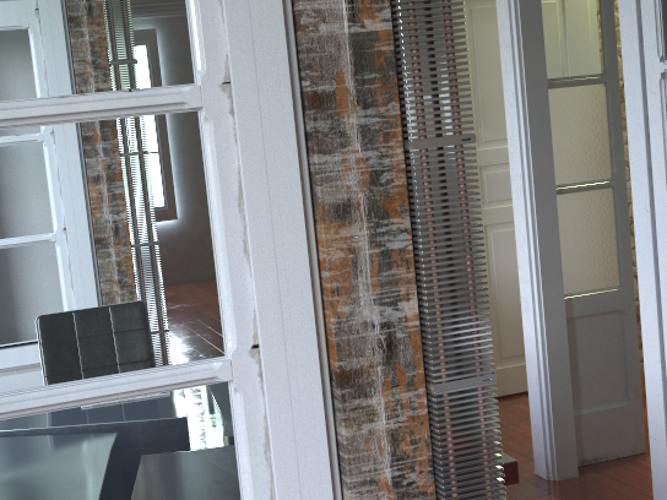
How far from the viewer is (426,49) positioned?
5.82 feet

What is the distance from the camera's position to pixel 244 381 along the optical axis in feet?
5.64

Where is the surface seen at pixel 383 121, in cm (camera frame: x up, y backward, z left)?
(21, -174, -8)

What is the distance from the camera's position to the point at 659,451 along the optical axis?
146 inches

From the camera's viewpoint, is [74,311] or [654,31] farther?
[654,31]

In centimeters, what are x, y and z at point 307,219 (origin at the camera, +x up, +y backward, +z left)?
(5, -173, 4)

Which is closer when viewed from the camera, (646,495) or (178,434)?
(178,434)

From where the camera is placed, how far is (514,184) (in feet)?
14.4

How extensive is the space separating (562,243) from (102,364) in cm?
313

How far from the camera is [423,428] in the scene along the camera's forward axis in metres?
1.81

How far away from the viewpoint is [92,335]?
64.9 inches

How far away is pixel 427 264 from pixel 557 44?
289cm

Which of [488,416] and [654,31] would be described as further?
[654,31]

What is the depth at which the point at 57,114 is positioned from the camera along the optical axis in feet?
5.22

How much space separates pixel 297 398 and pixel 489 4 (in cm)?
420

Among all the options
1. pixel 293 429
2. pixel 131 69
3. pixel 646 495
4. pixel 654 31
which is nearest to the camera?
pixel 131 69

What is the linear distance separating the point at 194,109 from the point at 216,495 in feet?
2.02

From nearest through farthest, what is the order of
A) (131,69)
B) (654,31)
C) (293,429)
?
(131,69) → (293,429) → (654,31)

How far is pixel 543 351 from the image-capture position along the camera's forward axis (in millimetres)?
4390

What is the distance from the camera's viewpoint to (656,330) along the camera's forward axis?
3620 millimetres

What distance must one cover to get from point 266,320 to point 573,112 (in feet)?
9.95

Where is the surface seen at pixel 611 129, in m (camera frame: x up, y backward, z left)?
(0.50, -4.53, -1.14)

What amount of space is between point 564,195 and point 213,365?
9.93 feet
